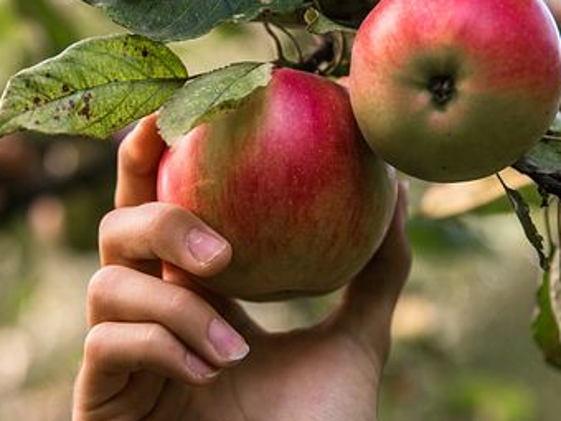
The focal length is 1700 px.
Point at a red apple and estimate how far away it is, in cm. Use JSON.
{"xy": [284, 189], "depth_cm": 50.0}
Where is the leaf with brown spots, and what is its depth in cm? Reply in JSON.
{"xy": [89, 88], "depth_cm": 47.3}
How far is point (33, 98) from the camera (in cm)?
46.3
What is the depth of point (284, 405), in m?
0.608
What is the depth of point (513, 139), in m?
0.465
